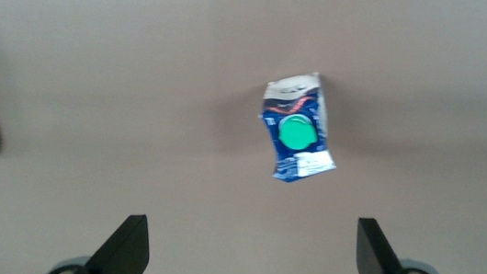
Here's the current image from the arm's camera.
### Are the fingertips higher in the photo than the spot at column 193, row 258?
Yes.

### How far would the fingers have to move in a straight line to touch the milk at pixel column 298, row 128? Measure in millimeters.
186 mm.

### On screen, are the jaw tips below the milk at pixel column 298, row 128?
Yes.

